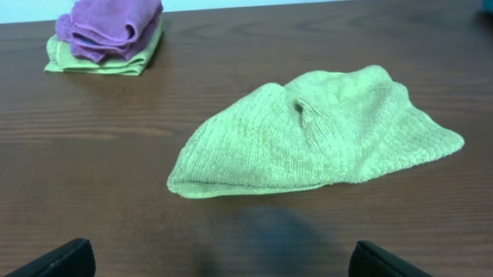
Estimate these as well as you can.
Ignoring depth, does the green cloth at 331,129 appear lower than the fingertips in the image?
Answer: No.
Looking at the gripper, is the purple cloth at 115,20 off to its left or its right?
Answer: Should be left.
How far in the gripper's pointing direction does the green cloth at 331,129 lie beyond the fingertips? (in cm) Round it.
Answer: The green cloth at 331,129 is 18 cm ahead.
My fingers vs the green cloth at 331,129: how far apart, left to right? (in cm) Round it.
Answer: My estimate is 11 cm to the right.
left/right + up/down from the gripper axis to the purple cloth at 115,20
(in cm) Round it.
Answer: You'd move 13 cm to the left and 7 cm up.
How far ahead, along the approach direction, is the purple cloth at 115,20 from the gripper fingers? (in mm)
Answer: Something like 333 mm.
